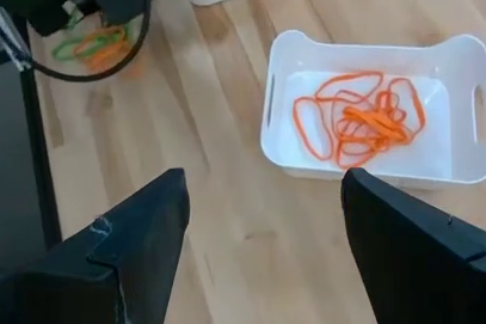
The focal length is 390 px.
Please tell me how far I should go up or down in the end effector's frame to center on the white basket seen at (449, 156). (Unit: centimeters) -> down: 11.4 centimeters
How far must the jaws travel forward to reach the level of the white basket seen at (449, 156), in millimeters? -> 261 millimeters
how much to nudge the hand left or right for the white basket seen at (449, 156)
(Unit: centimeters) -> right: 20.9 centimeters
